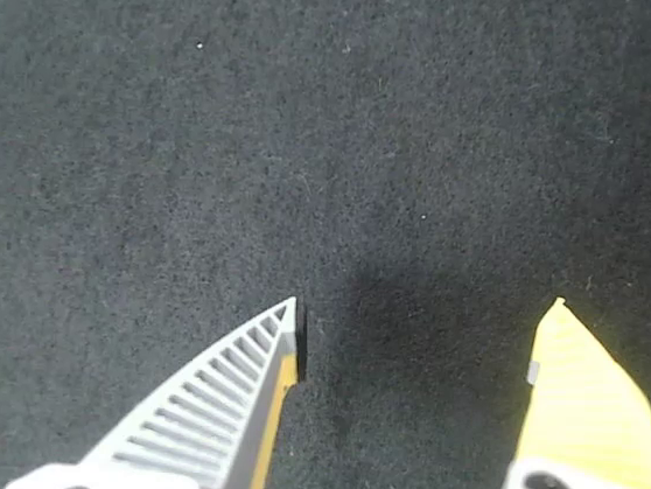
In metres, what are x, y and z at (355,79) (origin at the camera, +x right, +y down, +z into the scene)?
(0.008, -0.044, 0.140)

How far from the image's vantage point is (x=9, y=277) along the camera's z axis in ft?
0.50

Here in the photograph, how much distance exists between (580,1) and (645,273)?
0.07 m

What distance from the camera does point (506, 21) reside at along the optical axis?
0.449 feet

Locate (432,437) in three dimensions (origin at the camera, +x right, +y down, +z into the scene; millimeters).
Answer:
(29, 52, 144)

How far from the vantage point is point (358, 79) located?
14.0 centimetres

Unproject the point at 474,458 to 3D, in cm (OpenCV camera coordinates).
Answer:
(4.0, 5.7, 14.3)

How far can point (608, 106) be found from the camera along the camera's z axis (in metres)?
0.14

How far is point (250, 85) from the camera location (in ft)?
0.47

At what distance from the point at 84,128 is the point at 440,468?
0.13 m

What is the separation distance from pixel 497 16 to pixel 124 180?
0.11m

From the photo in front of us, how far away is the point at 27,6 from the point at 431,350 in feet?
0.48

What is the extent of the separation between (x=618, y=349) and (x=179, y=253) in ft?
0.39

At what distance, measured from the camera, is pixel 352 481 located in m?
0.15

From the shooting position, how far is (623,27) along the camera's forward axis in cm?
13.5

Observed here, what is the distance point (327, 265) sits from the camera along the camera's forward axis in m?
0.14

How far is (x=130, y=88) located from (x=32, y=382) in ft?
0.29

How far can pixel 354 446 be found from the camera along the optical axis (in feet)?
0.48
